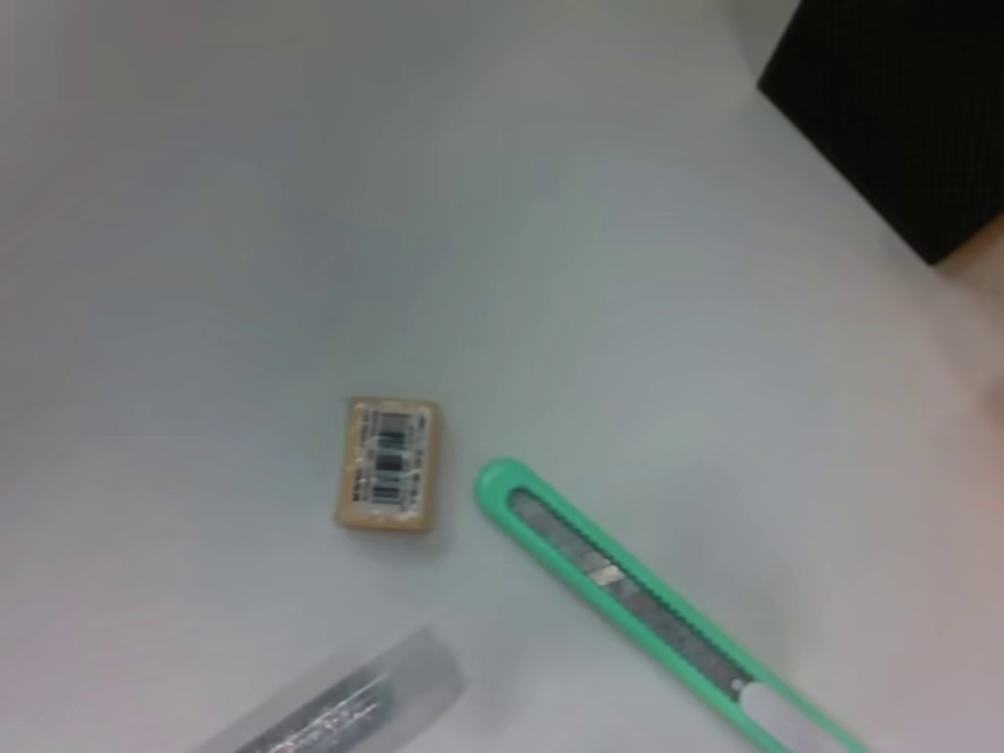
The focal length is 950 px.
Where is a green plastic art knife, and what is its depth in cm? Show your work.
Pixel: (570, 545)
Opposite edges: (644, 646), (683, 599)
Span in pixels = √((683 − 644)² + (646 − 599)²) = 61 px
Actual span ≈ 1.5 cm
Depth = focal length × actual span ÷ span in pixels = 950 × 1.5 ÷ 61 = 23.4 cm
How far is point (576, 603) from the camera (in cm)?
23.4
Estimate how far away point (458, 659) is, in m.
0.230
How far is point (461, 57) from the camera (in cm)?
26.8
